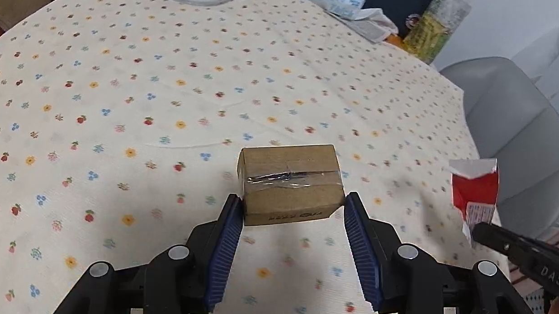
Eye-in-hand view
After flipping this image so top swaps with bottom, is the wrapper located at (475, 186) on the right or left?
Right
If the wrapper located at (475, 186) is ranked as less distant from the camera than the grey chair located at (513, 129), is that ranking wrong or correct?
Correct
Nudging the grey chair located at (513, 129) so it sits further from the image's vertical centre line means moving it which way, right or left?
Right
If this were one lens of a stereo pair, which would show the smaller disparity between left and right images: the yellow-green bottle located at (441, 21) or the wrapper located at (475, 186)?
The yellow-green bottle
